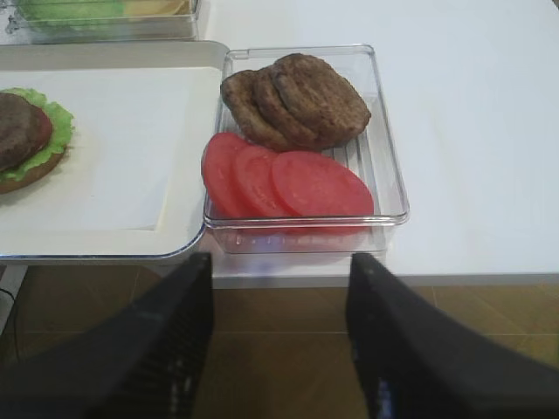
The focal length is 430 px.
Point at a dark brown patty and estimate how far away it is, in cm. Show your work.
Pixel: (323, 100)
Edges: (279, 59), (358, 134)
Apparent span = √((358 − 279)² + (134 − 59)²) = 109 px
Actual span ≈ 8.7 cm
Distance = focal length × actual span ÷ apparent span = 430 × 8.7 ÷ 109 = 34.3 cm
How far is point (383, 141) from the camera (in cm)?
37.2
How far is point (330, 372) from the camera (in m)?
1.088
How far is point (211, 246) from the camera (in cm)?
31.6
